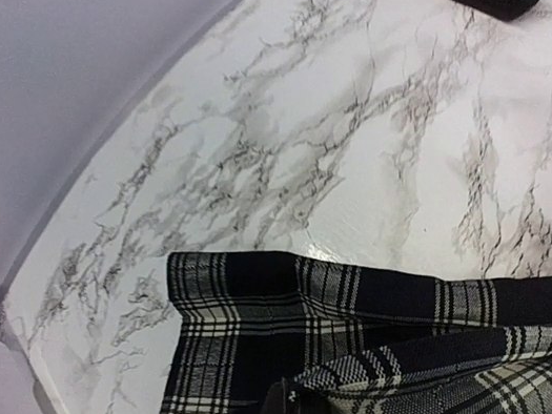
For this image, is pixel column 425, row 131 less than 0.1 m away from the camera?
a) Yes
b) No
b
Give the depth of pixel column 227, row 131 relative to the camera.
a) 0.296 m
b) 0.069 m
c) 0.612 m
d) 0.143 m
a
